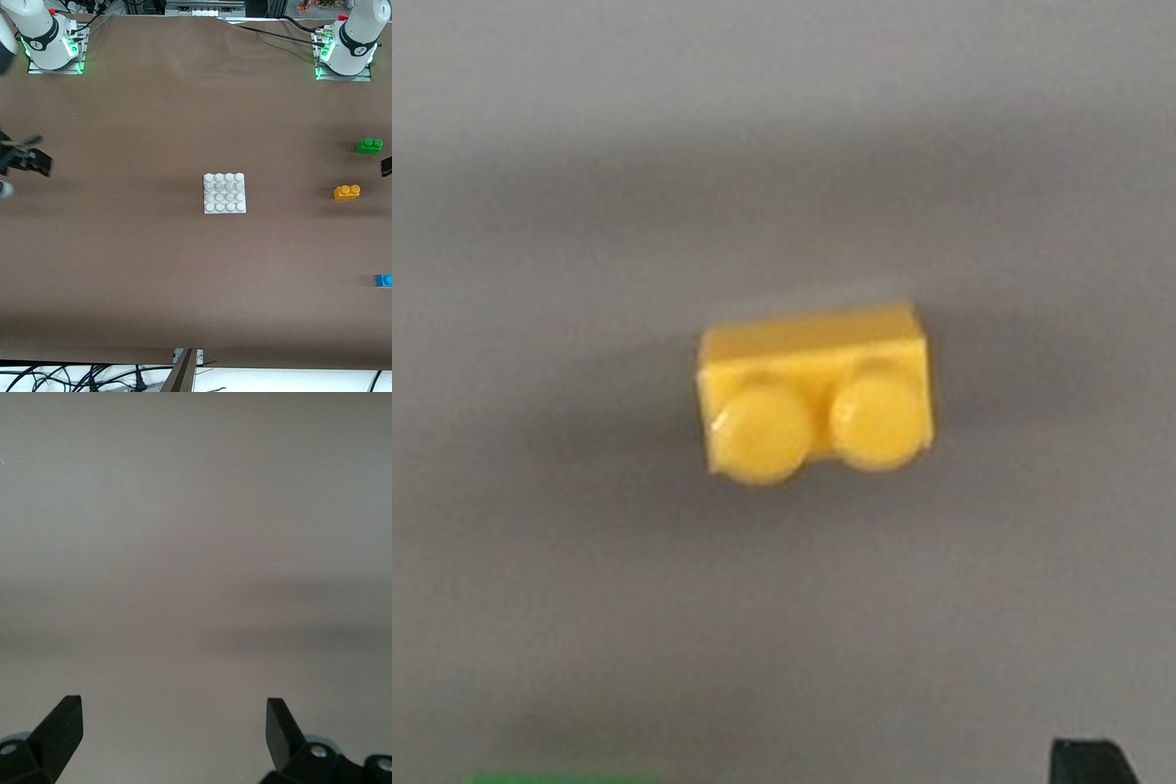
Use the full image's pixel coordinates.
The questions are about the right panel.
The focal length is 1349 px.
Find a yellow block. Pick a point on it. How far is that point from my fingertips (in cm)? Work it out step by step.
Where the fingertips would meet: pixel (658, 769), depth ≈ 16.4 cm
Yellow block: pixel (820, 400), depth ≈ 37.0 cm
Forward = object depth - fingertip depth = 37.0 - 16.4 = 20.6 cm
Right of the fingertips ≈ 3.2 cm
Down from the fingertips ≈ -2.4 cm
Distance = √(forward² + right² + down²) = √(20.6² + 3.2² + (-2.4)²) = 21.0 cm
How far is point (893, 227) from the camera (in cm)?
39.8
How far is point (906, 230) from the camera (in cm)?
39.9
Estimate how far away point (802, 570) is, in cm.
42.6
